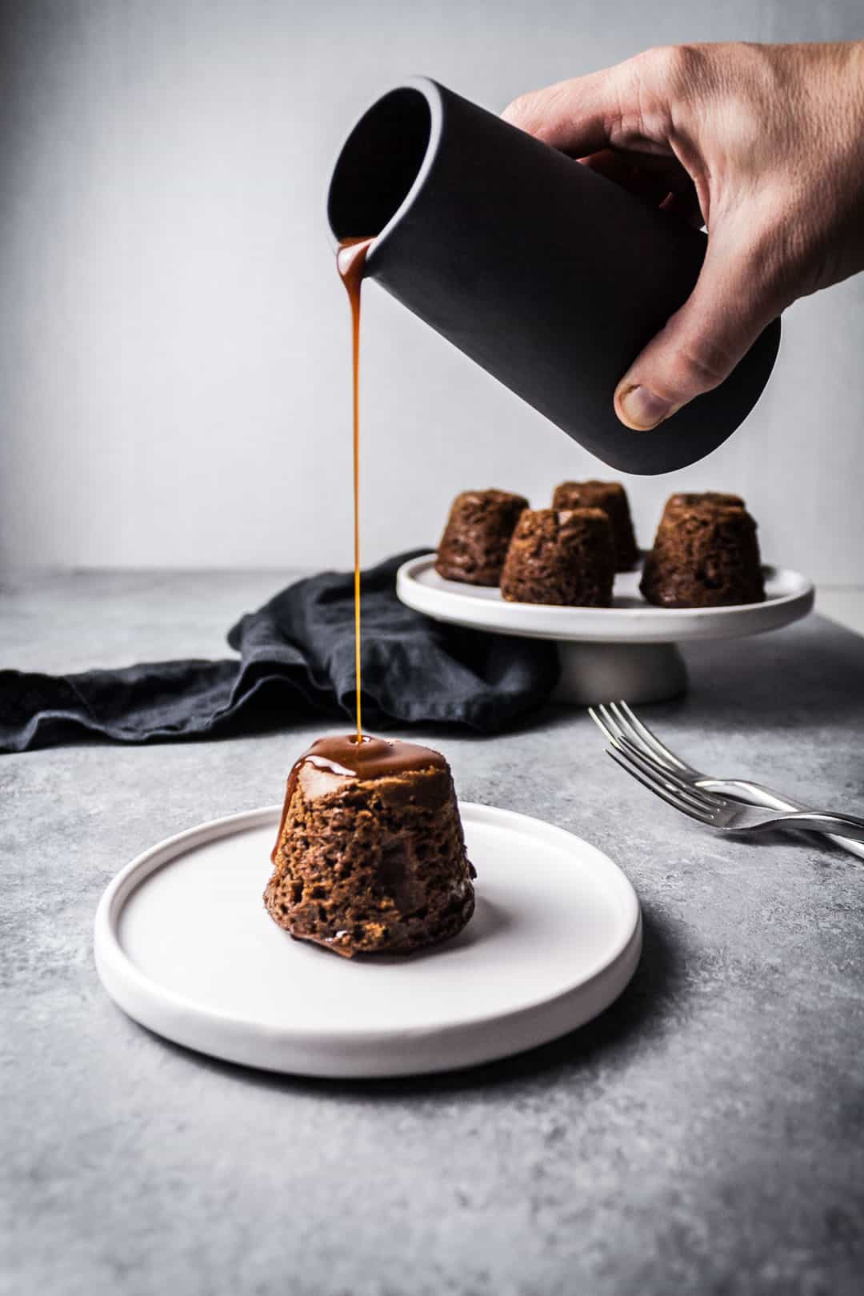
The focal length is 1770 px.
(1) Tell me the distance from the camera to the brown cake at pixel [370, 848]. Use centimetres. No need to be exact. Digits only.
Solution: 51
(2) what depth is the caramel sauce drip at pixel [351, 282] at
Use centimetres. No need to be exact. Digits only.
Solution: 54
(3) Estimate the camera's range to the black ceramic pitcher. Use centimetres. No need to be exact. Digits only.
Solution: 53
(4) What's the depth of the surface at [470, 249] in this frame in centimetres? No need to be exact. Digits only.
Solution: 51
